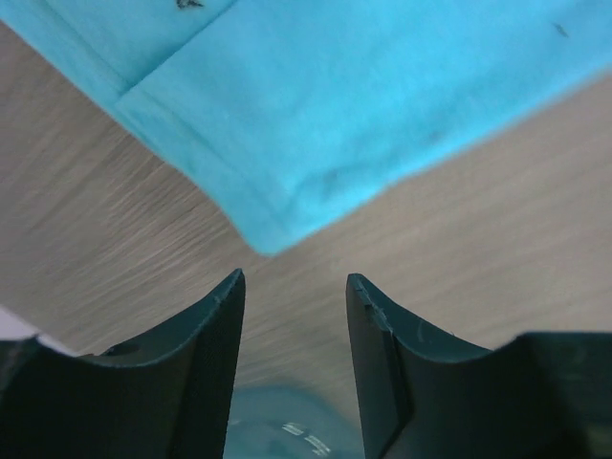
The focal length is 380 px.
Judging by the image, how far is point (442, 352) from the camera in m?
0.07

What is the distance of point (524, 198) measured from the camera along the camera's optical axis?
19.2 cm

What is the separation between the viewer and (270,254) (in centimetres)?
23.4

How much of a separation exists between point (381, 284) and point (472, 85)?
0.413 ft

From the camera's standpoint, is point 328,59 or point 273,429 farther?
point 273,429

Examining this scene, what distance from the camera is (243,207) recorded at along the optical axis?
0.20 m

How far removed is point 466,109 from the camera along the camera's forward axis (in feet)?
0.54

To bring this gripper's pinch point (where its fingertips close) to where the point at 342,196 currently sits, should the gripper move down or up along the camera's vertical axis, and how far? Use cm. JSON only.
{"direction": "up", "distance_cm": 3.6}

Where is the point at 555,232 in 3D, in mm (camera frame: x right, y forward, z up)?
(135, 203, -1)

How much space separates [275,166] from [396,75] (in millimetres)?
73

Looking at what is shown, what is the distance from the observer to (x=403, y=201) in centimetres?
20.1

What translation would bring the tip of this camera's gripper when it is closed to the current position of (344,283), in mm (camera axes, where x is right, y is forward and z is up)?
(28, 92, -15)

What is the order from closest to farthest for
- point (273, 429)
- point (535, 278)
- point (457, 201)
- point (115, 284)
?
1. point (457, 201)
2. point (535, 278)
3. point (115, 284)
4. point (273, 429)

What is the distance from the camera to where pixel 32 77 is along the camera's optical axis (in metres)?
0.18

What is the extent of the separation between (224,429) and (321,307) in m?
0.16

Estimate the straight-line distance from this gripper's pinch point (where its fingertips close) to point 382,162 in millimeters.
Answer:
75

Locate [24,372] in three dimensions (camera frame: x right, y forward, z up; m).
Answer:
(-0.026, 0.034, -0.013)

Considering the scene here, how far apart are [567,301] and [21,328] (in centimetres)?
40.8

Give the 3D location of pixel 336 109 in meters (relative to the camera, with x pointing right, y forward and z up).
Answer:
(0.014, 0.175, 0.057)

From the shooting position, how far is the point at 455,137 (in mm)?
167

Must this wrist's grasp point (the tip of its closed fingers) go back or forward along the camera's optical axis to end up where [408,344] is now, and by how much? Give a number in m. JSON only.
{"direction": "back", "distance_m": 0.075}

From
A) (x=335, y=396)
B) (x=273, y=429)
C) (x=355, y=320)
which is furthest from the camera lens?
(x=273, y=429)

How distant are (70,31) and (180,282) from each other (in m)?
0.15

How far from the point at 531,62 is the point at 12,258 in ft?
1.08

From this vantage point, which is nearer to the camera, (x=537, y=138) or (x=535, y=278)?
(x=537, y=138)

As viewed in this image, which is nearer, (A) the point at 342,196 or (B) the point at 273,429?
(A) the point at 342,196

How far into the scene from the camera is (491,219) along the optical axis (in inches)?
7.94
